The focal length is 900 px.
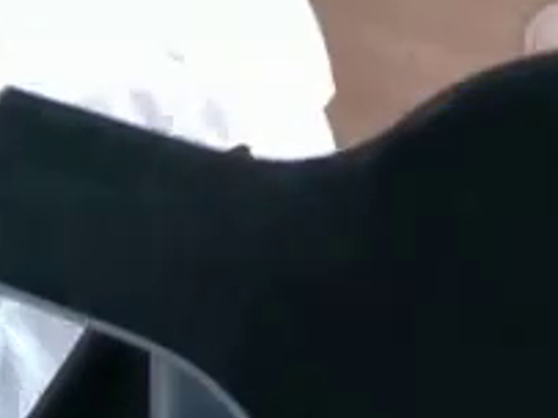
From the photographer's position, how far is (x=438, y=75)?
1.284 feet

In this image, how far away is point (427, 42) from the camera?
0.397 metres

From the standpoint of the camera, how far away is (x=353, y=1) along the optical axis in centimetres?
40.4

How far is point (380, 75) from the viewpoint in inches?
15.46

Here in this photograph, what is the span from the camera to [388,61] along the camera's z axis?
1.293 ft
